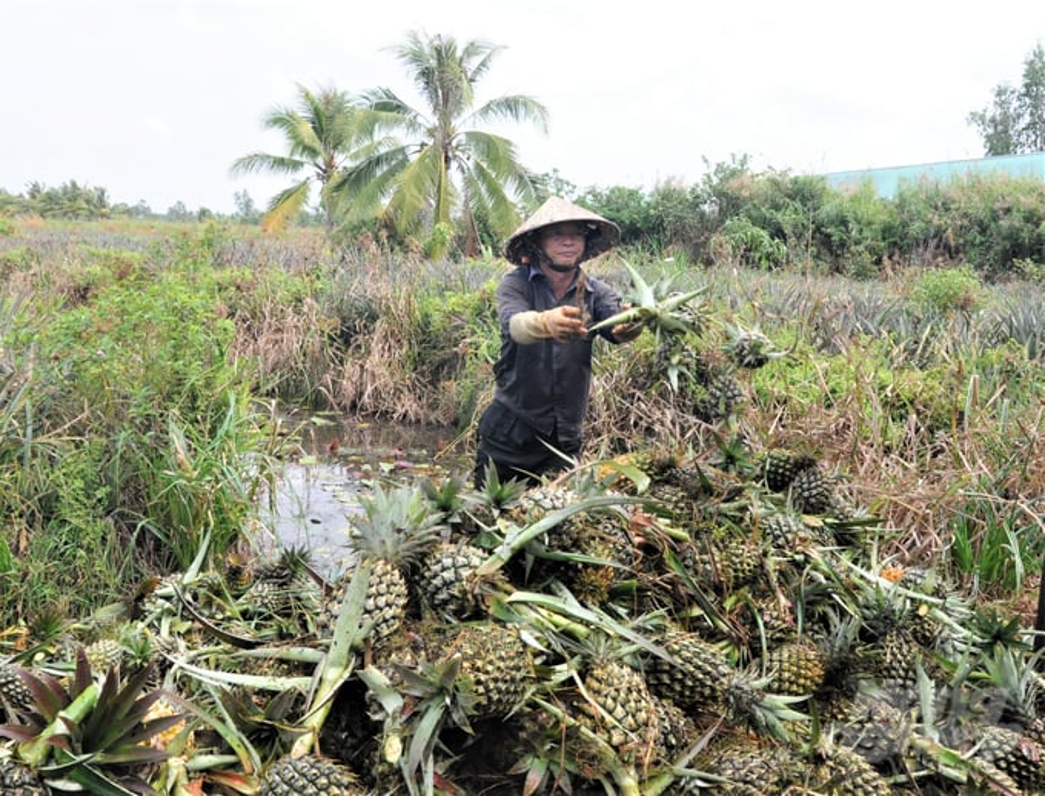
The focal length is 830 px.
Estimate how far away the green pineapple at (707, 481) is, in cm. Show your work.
Edge pixels: (675, 474), (740, 495)
Real size ≈ 16.7 cm
Apparent size = √((740 - 675)² + (495 - 474)²) = 68 px
Distance from the camera = focal length × real size / apparent size = 830 × 16.7 / 68 = 203.8 cm
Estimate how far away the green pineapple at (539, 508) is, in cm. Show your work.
Edge pixels: (510, 521), (573, 489)
Real size ≈ 14.9 cm
Apparent size = √((573 - 510)² + (521 - 489)²) = 71 px
Distance from the camera = focal length × real size / apparent size = 830 × 14.9 / 71 = 174.2 cm
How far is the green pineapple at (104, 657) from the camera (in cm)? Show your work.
Edge pixels: (88, 663), (123, 646)
Real size ≈ 7.4 cm
Apparent size = √((123 - 88)² + (663 - 646)²) = 39 px
Distance from the camera = focal length × real size / apparent size = 830 × 7.4 / 39 = 157.5 cm
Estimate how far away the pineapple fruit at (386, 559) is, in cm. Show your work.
Edge pixels: (418, 487), (369, 641)
Real size ≈ 31.2 cm
Apparent size = √((418 - 369)² + (641 - 487)²) = 162 px
Distance from the camera = focal length × real size / apparent size = 830 × 31.2 / 162 = 159.9 cm
